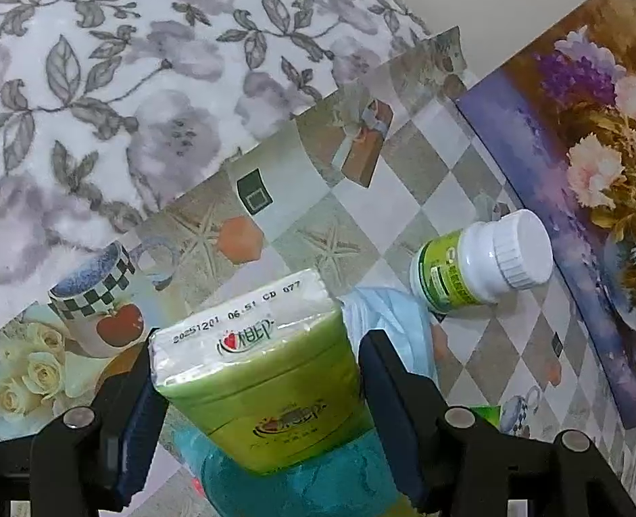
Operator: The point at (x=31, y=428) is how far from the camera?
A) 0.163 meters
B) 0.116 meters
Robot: A
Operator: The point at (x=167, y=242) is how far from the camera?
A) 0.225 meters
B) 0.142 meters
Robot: A
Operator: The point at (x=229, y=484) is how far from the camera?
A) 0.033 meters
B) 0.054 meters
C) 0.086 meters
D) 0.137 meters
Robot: D
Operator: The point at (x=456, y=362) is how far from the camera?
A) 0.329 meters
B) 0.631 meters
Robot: A
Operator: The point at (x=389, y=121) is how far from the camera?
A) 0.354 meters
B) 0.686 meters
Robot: A
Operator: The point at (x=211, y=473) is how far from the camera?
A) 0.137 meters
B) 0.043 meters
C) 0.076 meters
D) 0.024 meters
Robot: A
